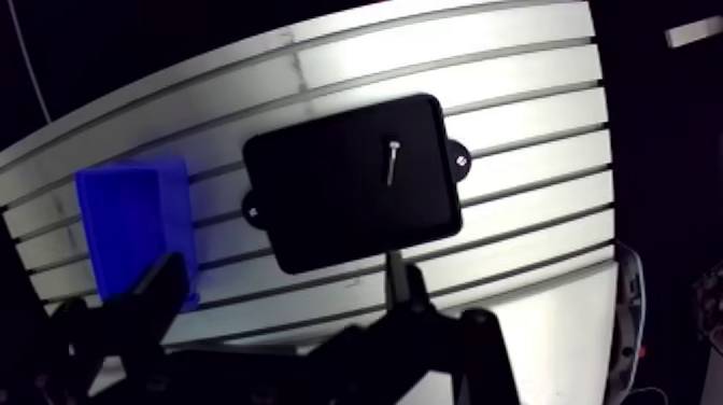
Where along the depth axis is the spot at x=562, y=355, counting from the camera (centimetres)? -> ~49.3 centimetres
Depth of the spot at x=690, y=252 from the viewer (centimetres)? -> ~154.7 centimetres
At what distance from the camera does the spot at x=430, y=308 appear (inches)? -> ~4.8 inches
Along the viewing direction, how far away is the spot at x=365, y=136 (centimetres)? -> ~40.5 centimetres
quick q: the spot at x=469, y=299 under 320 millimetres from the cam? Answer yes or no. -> No
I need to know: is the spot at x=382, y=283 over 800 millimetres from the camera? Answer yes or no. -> No
